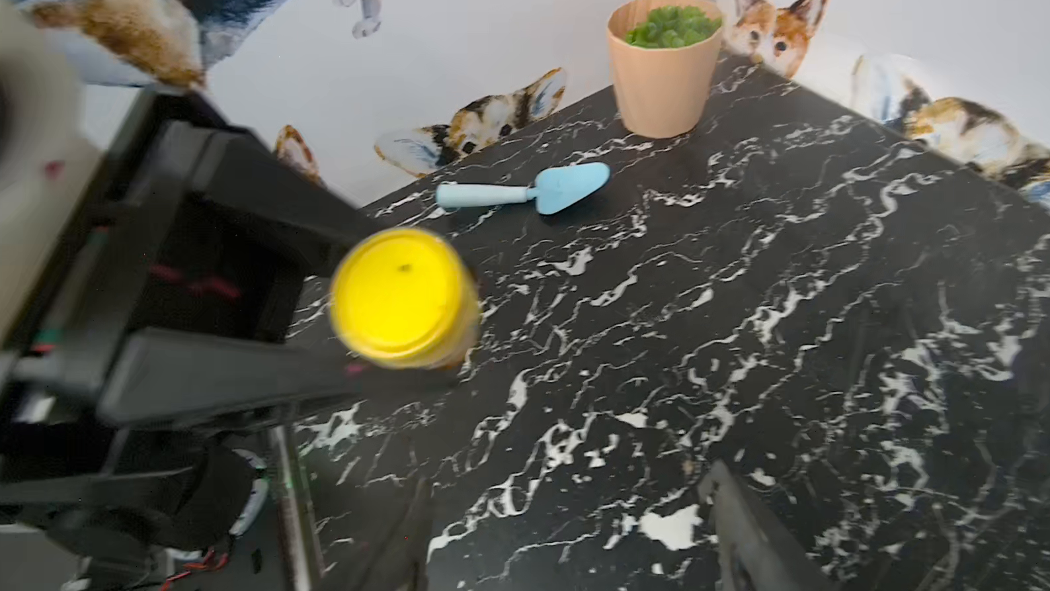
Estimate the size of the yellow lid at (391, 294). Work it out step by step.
True span ≈ 3.2 cm
Edge pixels: (330, 294), (465, 294)
Span in pixels = 465 - 330 = 135 px
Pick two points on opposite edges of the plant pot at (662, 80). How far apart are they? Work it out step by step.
True span ≈ 11.6 cm
Edge pixels: (611, 71), (716, 60)
Span in pixels = √((716 - 611)² + (71 - 60)²) = 106 px
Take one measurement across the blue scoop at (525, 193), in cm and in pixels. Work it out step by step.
True span ≈ 18.7 cm
Edge pixels: (440, 206), (604, 183)
Span in pixels = √((604 - 440)² + (206 - 183)²) = 166 px
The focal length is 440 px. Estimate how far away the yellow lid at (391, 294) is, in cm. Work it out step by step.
Distance from the camera = focal length × true span / span in pixels = 440 × 3.2 / 135 = 10.4 cm
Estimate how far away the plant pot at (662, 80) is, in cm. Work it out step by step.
Distance from the camera = focal length × true span / span in pixels = 440 × 11.6 / 106 = 48.2 cm
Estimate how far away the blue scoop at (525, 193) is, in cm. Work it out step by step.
Distance from the camera = focal length × true span / span in pixels = 440 × 18.7 / 166 = 49.6 cm
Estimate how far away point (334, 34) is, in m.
0.471
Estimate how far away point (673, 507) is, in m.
0.313
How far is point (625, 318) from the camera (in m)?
0.410
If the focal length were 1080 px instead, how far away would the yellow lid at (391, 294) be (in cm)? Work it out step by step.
Distance from the camera = focal length × true span / span in pixels = 1080 × 3.2 / 135 = 25.6 cm
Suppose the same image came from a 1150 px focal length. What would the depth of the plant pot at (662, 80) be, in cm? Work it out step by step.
Distance from the camera = focal length × true span / span in pixels = 1150 × 11.6 / 106 = 125.8 cm
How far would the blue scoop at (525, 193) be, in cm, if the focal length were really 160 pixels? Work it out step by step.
Distance from the camera = focal length × true span / span in pixels = 160 × 18.7 / 166 = 18.0 cm
